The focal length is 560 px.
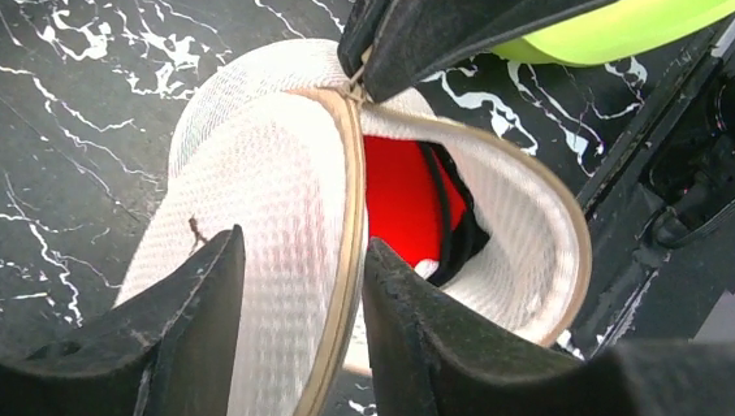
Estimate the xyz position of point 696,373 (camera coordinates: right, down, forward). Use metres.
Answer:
(0.019, 0.009, 0.035)

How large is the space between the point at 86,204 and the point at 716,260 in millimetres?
454

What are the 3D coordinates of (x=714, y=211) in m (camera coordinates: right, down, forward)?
(0.256, 0.001, 0.444)

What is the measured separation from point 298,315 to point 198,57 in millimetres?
263

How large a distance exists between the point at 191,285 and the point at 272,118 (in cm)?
9.4

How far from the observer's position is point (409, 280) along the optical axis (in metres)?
0.107

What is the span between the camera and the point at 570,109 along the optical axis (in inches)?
16.85

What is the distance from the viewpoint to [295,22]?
0.370 metres

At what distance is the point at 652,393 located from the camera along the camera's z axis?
0.034 metres

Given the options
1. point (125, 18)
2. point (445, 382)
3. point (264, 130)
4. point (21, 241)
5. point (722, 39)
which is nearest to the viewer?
point (445, 382)

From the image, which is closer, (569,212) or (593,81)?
(569,212)

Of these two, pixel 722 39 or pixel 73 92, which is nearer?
pixel 73 92

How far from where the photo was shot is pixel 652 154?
0.448 metres

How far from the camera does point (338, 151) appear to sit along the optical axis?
0.489 feet

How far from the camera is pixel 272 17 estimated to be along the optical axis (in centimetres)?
36.6

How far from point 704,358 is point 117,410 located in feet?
0.161

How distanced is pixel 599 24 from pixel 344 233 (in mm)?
364

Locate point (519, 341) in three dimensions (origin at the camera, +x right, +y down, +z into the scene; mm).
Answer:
(20, 18, 80)

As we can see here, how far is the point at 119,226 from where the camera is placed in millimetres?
332

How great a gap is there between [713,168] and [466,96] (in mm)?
198

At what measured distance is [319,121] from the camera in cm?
16.1

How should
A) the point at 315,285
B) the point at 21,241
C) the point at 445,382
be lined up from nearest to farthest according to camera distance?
1. the point at 445,382
2. the point at 315,285
3. the point at 21,241

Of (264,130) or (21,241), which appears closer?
(264,130)
